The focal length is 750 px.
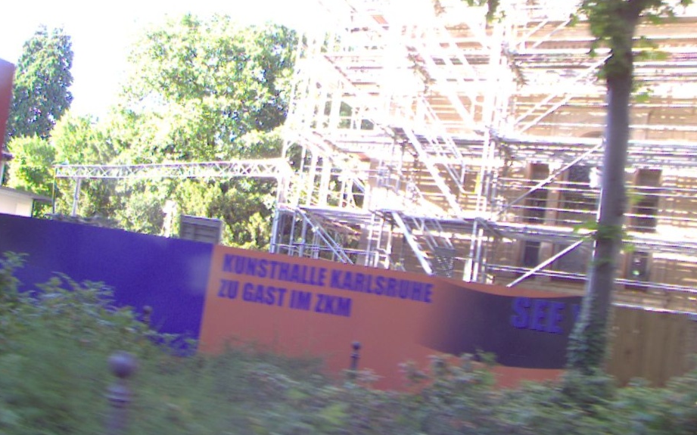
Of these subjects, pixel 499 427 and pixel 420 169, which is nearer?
pixel 499 427

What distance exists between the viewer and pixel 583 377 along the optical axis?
7163 millimetres

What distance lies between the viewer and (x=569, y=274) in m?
20.2

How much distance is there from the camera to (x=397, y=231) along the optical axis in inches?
851

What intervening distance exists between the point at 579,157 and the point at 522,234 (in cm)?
228

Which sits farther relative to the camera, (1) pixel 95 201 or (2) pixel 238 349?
(1) pixel 95 201

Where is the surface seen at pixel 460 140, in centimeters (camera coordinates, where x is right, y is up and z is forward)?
(274, 180, 1894)

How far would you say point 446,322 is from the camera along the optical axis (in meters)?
9.15

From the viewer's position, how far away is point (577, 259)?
2055cm

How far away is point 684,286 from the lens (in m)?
18.7

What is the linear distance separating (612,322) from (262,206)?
1476 inches

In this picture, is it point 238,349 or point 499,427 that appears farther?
point 238,349

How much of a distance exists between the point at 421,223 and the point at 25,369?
598 inches

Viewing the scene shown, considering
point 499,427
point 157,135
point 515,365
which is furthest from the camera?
point 157,135

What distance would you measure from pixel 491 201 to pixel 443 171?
119 inches

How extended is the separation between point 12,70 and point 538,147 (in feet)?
42.5

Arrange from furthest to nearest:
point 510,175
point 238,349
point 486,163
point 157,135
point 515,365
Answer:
point 157,135 > point 510,175 > point 486,163 > point 515,365 > point 238,349

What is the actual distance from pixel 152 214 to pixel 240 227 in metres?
6.02

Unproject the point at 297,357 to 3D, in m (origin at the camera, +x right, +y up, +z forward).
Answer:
(-0.64, -1.69, 9.21)

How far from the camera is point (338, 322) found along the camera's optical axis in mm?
9263

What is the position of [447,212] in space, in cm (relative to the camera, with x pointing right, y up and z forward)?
(274, 9, 2114)

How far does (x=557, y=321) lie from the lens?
883 centimetres

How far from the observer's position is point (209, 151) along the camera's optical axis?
53.6 meters
